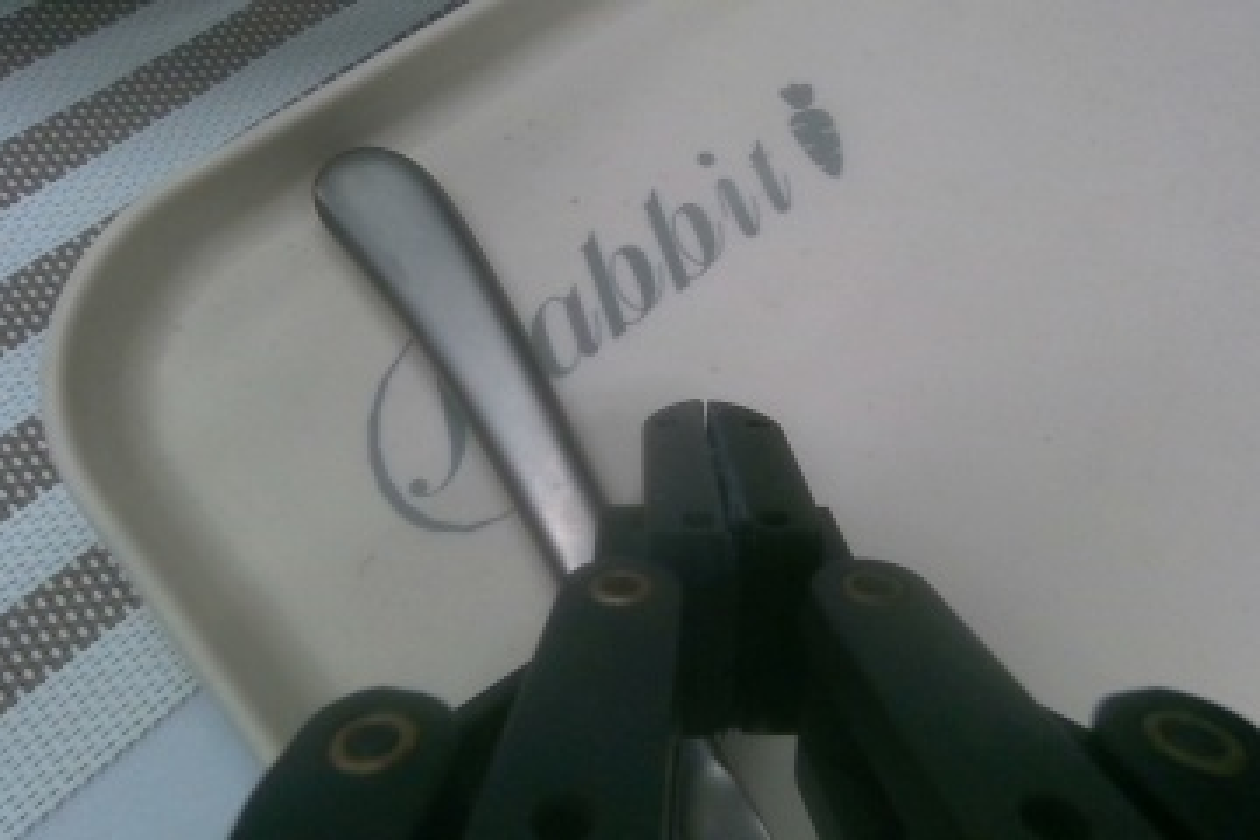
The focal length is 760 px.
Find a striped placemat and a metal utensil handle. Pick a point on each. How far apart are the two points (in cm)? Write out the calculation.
Striped placemat: pixel (61, 99), depth: about 12.8 cm
Metal utensil handle: pixel (390, 215), depth: about 11.9 cm
Gap in the image plane: about 6.3 cm
Depth gap = 12.8 - 11.9 = 0.9 cm
Distance = sqrt(gap in the image plane^2 + depth gap^2) = sqrt(6.3^2 + 0.9^2) = 6.4 cm
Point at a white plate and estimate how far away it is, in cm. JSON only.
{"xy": [1034, 309], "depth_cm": 13.0}
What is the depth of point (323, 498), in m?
0.110
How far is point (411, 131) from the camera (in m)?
0.127
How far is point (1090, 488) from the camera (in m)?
0.121
